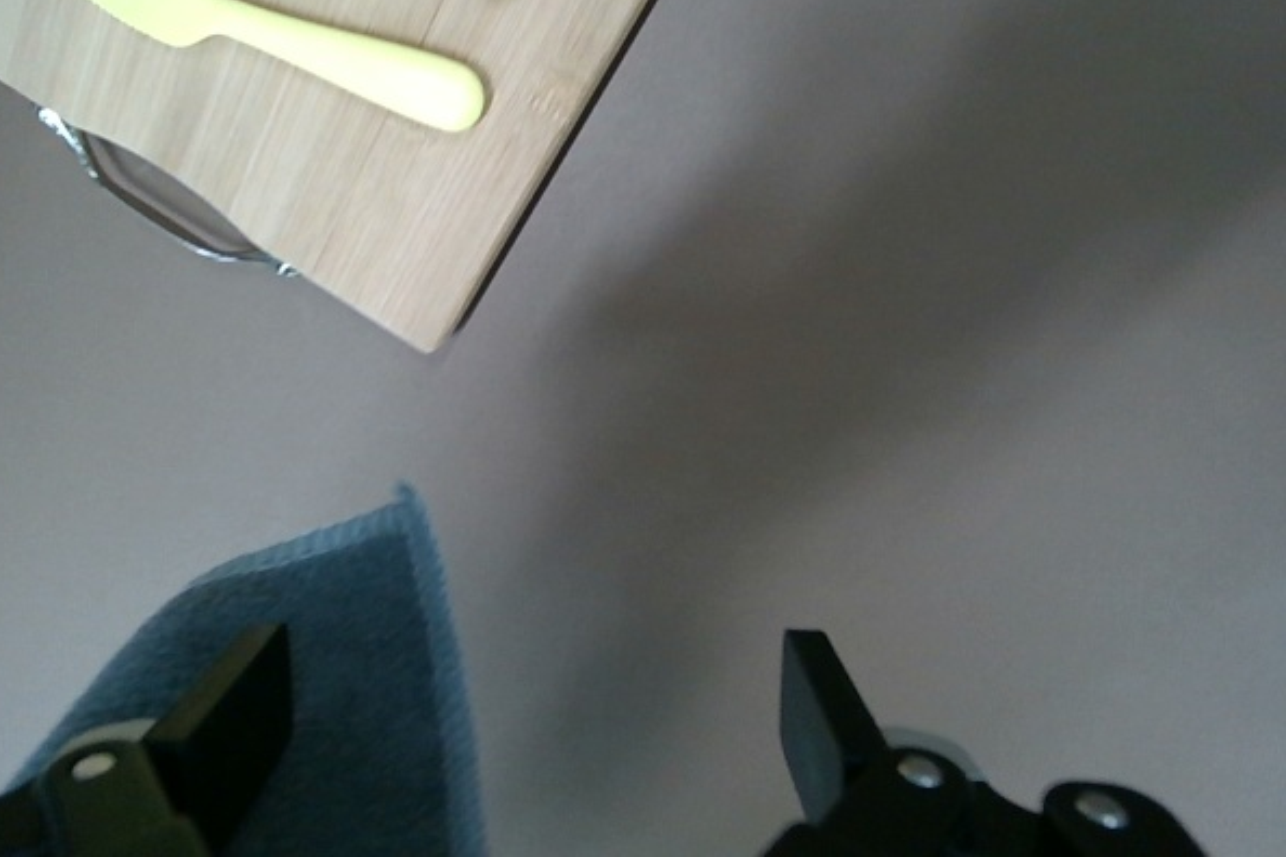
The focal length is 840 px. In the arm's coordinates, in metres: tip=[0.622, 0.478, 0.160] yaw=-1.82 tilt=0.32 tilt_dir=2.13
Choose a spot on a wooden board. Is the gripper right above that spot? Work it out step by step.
Wooden board: pixel (388, 208)
Spot straight below the gripper: (658, 362)
Gap right in the image ≈ -0.094 m
Gap up in the image ≈ 0.057 m
Image right, in the arm's axes = (cos(yaw), sin(yaw)) = (cos(-1.82), sin(-1.82)) = (-0.247, -0.969)
Image up, in the arm's axes = (-sin(yaw), cos(yaw)) = (0.969, -0.247)
Move = gap right × image right + gap up × image up = -0.094 × (-0.247, -0.969) + 0.057 × (0.969, -0.247) = (0.078, 0.077) m
Target = tip + move = (0.622, 0.478) + (0.078, 0.077) = (0.700, 0.555) m
Distance to move = √(0.078² + 0.077²) = 0.110 m
Lined up (within 0.02 m)? 0.110 ≥ 0.02, so no
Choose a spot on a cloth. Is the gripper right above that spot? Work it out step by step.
Cloth: pixel (373, 780)
Spot straight below the gripper: (658, 362)
Gap right in the image ≈ -0.023 m
Gap up in the image ≈ -0.008 m
Image right, in the arm's axes = (cos(yaw), sin(yaw)) = (cos(-1.82), sin(-1.82)) = (-0.247, -0.969)
Image up, in the arm's axes = (-sin(yaw), cos(yaw)) = (0.969, -0.247)
Move = gap right × image right + gap up × image up = -0.023 × (-0.247, -0.969) + (-0.008) × (0.969, -0.247) = (-0.002, 0.024) m
Target = tip + move = (0.622, 0.478) + (-0.002, 0.024) = (0.620, 0.502) m
Distance to move = √((-0.002)² + 0.024²) = 0.024 m
Lined up (within 0.02 m)? 0.024 ≥ 0.02, so no
